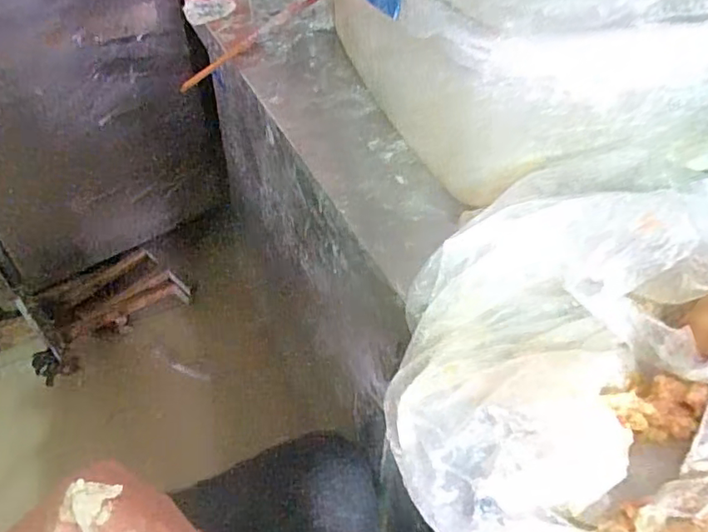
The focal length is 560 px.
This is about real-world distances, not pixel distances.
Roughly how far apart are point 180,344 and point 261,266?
0.269 m

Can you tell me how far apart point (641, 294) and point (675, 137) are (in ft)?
0.527

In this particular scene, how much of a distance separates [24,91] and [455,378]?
994mm

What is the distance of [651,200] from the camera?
0.301 meters

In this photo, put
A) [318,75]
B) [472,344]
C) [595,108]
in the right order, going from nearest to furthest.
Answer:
[472,344], [595,108], [318,75]

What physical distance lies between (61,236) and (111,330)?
247mm

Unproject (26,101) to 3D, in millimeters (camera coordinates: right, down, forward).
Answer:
(-617, -310, 963)

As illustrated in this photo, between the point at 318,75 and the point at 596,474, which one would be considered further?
the point at 318,75

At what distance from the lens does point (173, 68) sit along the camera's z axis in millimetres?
1031

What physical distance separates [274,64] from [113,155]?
2.202 ft

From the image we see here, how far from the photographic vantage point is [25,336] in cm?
120.5

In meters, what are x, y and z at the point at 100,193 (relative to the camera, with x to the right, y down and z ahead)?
(-0.565, -0.162, 1.168)

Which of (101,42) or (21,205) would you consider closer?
(101,42)

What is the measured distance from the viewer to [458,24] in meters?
0.344

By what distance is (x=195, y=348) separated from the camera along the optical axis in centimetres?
128.7

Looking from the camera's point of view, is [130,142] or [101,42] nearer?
[101,42]

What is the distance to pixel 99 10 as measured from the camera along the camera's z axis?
2.980 feet

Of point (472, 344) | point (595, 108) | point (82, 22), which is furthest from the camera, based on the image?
point (82, 22)

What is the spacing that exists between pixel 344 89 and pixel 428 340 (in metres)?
0.325

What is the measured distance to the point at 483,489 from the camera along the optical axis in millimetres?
286

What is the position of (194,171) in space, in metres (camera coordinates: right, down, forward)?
(-0.362, -0.213, 1.206)

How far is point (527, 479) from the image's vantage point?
27.7 centimetres

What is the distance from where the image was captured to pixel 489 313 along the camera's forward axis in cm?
33.9
